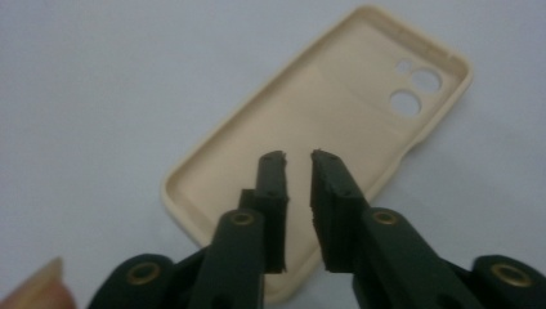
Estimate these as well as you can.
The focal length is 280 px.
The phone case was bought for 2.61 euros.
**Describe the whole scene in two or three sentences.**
A beige phone case lies with its hollow side facing up on a plain, pale surface. The dark jaws of a gripper reach in from the bottom of the view, over part of the case. A blurry fingertip is partly visible in the bottom left corner.

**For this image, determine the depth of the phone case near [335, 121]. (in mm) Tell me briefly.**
Around 152 mm.

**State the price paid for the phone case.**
2.61 euros

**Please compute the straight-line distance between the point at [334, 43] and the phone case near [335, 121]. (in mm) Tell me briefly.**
Looks like 57 mm.

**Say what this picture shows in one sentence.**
The picture shows a black gripper held over a beige phone case on a pale surface.

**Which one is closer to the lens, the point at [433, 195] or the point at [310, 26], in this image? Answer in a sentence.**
The point at [433, 195] is closer.

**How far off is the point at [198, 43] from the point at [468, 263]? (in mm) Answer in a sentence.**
My estimate is 189 mm.

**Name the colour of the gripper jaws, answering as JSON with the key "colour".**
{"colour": "black"}

